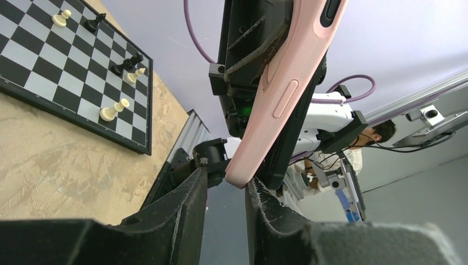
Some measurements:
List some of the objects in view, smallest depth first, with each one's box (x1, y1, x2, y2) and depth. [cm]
pink smartphone: [225, 0, 348, 188], 9.1 cm
black and white chessboard: [0, 0, 153, 155], 37.4 cm
white chess piece: [99, 99, 130, 121], 41.9 cm
white chess piece: [52, 9, 72, 28], 42.3 cm
black chess piece: [83, 13, 107, 33], 49.0 cm
black chess piece: [110, 59, 131, 76], 50.2 cm
white chess piece: [126, 68, 146, 84], 52.7 cm
black chess piece: [130, 53, 143, 67], 54.2 cm

